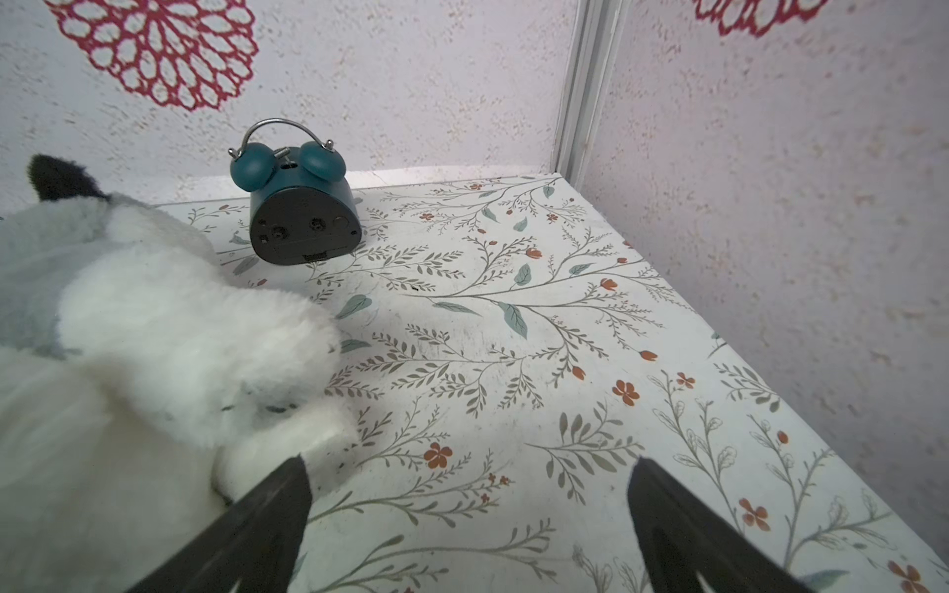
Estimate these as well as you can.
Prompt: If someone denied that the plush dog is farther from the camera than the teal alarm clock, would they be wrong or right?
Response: right

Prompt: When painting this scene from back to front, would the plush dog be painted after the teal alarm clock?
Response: yes

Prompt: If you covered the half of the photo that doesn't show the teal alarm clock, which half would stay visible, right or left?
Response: left

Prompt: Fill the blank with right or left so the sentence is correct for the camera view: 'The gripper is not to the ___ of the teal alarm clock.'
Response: left

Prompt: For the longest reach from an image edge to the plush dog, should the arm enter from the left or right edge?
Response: right

